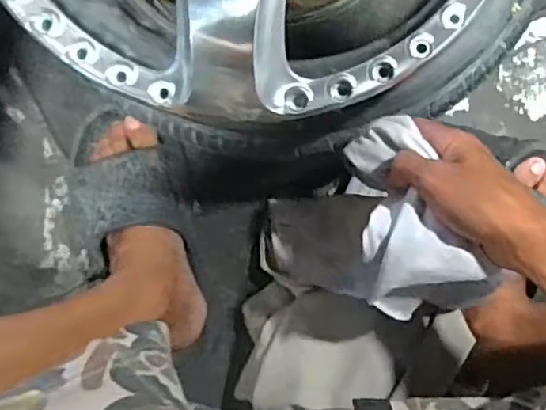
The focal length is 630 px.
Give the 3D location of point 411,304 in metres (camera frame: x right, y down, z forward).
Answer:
(0.112, 0.077, 0.505)

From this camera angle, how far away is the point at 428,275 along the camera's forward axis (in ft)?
1.430

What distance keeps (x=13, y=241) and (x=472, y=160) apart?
525mm

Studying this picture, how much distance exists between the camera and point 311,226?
62.6 centimetres

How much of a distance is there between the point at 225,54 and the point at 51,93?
26.4 cm

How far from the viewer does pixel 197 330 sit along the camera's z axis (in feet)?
2.202

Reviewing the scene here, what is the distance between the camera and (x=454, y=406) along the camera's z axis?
0.455m

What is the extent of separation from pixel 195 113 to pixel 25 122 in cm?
27.0

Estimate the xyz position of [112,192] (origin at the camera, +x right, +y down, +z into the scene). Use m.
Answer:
(-0.148, -0.017, 0.656)

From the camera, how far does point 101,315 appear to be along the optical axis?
57.2cm

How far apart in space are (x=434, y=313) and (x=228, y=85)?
284 millimetres

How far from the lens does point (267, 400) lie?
2.089 feet

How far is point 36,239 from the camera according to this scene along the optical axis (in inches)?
29.31

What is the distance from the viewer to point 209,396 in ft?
2.423

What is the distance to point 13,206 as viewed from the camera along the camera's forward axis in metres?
0.743

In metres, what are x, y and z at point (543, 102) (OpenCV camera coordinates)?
(0.303, -0.112, 0.654)
